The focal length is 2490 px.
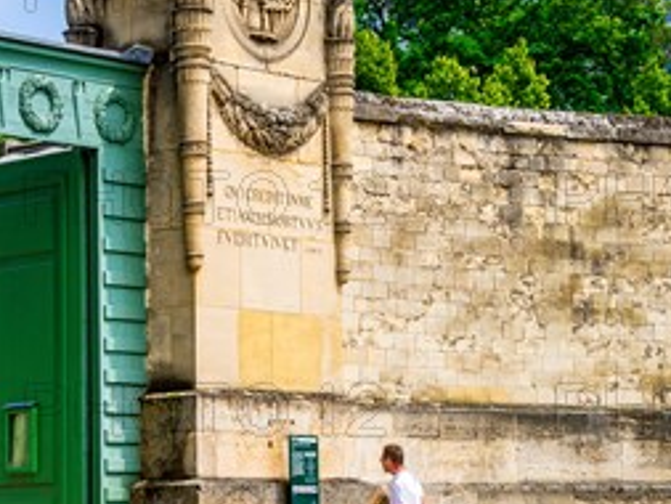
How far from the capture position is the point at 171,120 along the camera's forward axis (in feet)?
67.5

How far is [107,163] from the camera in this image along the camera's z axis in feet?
67.2

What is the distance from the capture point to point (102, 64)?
2037 cm

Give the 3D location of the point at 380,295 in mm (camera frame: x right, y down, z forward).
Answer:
(399, 388, 22058)

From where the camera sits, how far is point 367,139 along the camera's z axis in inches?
869

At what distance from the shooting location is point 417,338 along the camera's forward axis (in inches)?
877

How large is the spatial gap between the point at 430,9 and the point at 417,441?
79.2 feet

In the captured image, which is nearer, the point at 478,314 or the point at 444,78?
the point at 478,314

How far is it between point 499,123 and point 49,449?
17.5 ft

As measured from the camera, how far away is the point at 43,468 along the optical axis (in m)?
20.6

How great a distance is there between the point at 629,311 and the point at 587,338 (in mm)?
528

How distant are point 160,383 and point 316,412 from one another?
1.39 metres

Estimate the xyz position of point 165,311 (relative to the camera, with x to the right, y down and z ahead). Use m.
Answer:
(-1.40, 0.49, 20.52)

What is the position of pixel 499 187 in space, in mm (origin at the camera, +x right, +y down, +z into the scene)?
(1508, -596, 22885)

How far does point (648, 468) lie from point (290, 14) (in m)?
5.49

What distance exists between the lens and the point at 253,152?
20.9m

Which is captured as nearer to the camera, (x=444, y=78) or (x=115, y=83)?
(x=115, y=83)

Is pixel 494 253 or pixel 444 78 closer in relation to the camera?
pixel 494 253

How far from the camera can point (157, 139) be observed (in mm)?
20699

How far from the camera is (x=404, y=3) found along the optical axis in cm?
4551

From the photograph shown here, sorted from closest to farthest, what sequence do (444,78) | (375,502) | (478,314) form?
(375,502), (478,314), (444,78)

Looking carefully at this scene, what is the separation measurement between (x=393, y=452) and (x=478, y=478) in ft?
12.0

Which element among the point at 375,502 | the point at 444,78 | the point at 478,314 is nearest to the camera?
the point at 375,502
